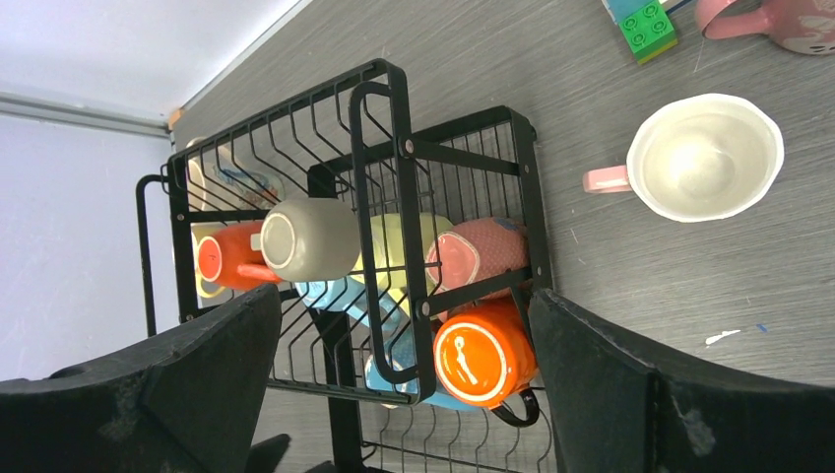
Would pushing the pale pink mug seen at <796, 20> to the left, as seen from the camera, move it toward the blue cup seen at <338, 296>?
yes
Sweeping your eyes right to left across the picture, which one do you see second, the blue cup seen at <338, 296> or the pale pink mug seen at <796, 20>?
the blue cup
After applying np.flipud to the image, which would appear lower, the pale pink mug seen at <796, 20> or the blue cup seen at <338, 296>?
the pale pink mug
